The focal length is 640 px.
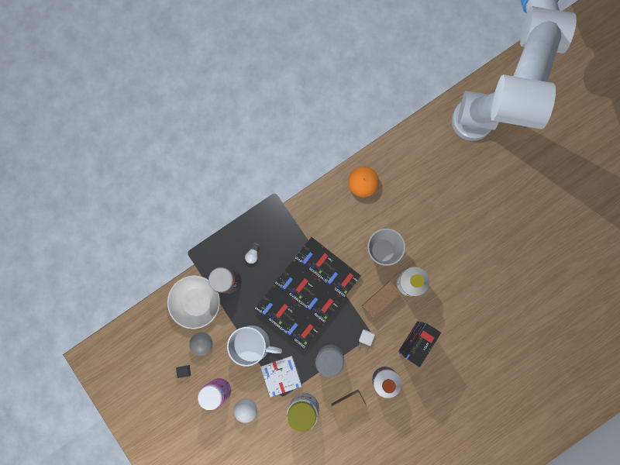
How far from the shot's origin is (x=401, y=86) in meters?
2.291

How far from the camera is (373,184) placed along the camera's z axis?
61.21 inches

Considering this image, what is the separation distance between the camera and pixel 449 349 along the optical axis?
1.566 meters

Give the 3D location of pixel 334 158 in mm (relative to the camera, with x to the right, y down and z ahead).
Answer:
(87, -263, 2274)

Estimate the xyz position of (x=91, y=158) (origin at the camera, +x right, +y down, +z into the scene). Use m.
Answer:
(-0.790, -0.268, 2.312)

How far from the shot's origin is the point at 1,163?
2325mm

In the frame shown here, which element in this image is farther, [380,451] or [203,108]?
[203,108]

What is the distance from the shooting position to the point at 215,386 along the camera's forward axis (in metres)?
1.466

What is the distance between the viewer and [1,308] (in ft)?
7.442

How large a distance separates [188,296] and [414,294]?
22.05 inches

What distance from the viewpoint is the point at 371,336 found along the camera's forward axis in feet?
5.124

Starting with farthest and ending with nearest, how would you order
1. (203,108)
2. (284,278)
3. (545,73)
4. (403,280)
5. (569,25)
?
(203,108) > (284,278) > (403,280) > (569,25) > (545,73)

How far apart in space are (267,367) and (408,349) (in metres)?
0.355

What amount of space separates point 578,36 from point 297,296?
0.978 meters

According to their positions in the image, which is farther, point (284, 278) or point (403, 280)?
point (284, 278)

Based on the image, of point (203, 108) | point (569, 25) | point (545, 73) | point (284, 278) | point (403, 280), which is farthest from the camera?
point (203, 108)

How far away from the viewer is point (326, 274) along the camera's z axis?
1.568 m

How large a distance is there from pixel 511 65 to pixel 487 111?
1.408 feet

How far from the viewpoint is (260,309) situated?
156.6 centimetres

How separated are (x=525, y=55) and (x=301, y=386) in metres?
0.894

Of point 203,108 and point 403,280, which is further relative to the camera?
point 203,108

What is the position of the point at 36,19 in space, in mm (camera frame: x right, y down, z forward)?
(-1017, -792, 2377)

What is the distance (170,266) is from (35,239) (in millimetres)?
501
